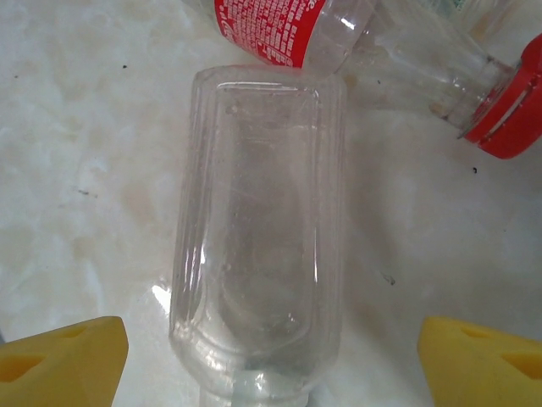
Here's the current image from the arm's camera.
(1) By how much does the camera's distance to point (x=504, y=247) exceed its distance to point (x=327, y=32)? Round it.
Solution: The front-to-back separation from point (x=327, y=32) back to point (x=504, y=247) is 0.03m.
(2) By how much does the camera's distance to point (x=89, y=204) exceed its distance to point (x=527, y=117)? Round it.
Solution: The front-to-back separation from point (x=527, y=117) back to point (x=89, y=204) is 0.06m.
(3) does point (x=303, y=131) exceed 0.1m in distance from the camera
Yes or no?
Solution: yes
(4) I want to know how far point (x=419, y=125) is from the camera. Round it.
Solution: Point (x=419, y=125) appears at a camera distance of 0.16m.
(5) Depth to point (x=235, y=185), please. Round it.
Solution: Measured from the camera, point (x=235, y=185) is 0.17m away.
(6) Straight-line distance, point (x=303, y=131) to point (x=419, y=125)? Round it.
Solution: The real-world distance between point (x=303, y=131) and point (x=419, y=125) is approximately 0.06m.
